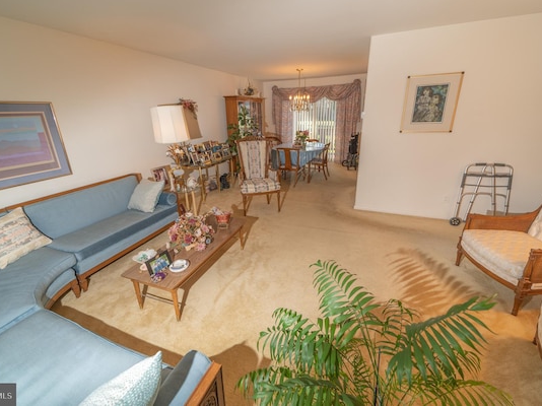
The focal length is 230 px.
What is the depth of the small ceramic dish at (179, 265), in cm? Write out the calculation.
Opposite edges: (169, 268), (189, 263)
Physical size ≈ 18.0 cm
Apparent size = √((189 - 169)² + (268 - 263)²) = 21 px
Depth = focal length × physical size / apparent size = 230 × 18.0 / 21 = 197.1 cm
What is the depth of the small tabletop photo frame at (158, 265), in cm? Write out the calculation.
Opposite edges: (147, 270), (171, 256)
Physical size ≈ 23.1 cm
Apparent size = √((171 - 147)² + (270 - 256)²) = 28 px
Depth = focal length × physical size / apparent size = 230 × 23.1 / 28 = 189.8 cm
